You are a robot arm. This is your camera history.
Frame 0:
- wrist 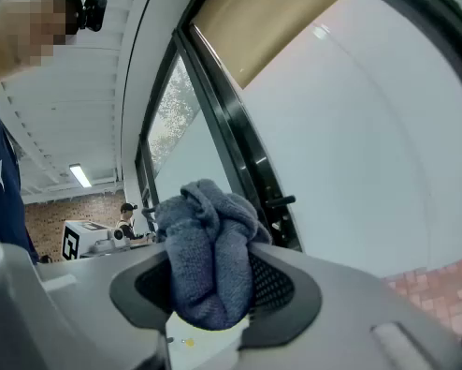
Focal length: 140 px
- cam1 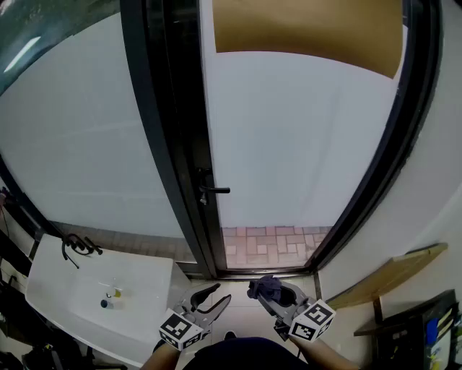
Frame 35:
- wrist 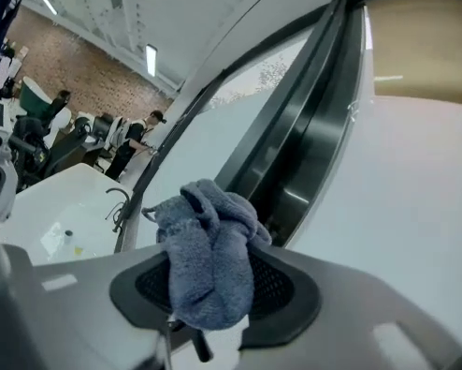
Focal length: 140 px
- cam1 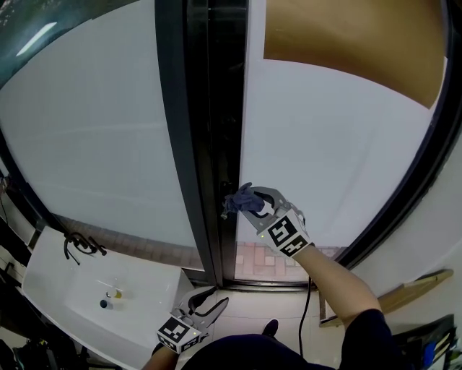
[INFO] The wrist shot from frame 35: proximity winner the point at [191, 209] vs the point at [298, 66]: the point at [191, 209]
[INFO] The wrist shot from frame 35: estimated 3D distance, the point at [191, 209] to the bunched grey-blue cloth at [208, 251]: 2.9 cm
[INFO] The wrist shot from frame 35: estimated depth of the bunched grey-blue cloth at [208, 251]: 8.3 cm
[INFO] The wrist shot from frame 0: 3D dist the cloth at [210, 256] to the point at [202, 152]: 86.0 cm
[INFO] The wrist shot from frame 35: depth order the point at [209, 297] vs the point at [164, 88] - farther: the point at [164, 88]
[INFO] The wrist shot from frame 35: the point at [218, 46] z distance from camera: 137.3 cm
